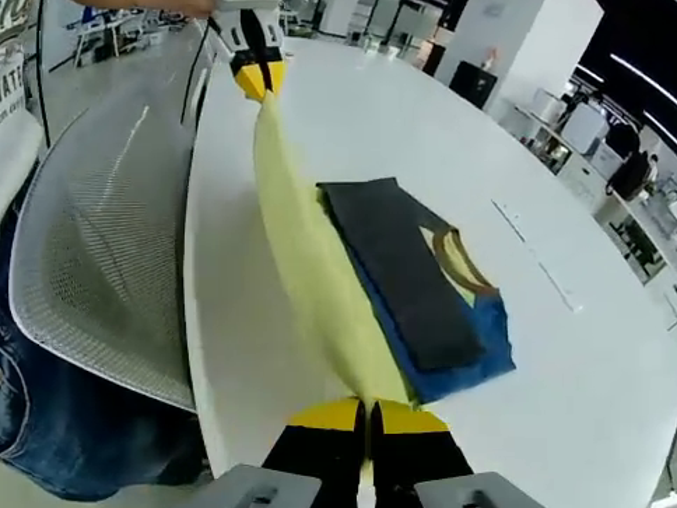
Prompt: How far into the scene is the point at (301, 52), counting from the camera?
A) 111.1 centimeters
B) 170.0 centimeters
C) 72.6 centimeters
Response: A

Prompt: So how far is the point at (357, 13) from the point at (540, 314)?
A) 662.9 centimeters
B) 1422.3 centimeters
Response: A

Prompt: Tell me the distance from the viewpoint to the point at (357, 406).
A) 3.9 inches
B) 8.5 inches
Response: A

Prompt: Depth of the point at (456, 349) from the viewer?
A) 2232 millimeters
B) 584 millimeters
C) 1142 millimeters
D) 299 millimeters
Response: D

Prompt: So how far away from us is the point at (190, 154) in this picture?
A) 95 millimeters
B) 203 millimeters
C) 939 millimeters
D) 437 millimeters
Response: D

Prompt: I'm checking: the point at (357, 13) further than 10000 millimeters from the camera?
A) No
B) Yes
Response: A

